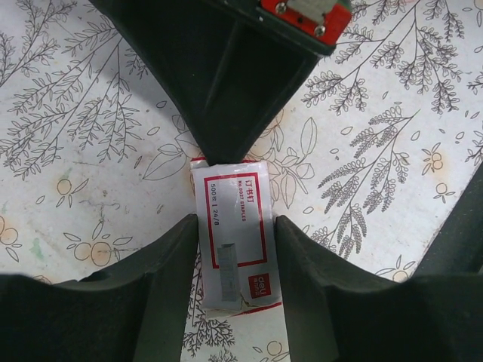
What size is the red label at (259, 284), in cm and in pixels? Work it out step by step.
True size ≈ 1.0 cm
Edges: (258, 275), (261, 297)
Size in pixels = sqrt((261 - 258)^2 + (297 - 275)^2) = 22 px
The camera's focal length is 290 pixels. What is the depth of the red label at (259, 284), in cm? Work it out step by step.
Depth = focal length * true size / size in pixels = 290 * 1.0 / 22 = 13.2 cm
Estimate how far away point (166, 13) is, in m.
0.092
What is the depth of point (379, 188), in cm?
15.4
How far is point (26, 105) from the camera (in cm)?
16.3
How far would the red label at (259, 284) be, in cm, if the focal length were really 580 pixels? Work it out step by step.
Depth = focal length * true size / size in pixels = 580 * 1.0 / 22 = 26.4 cm
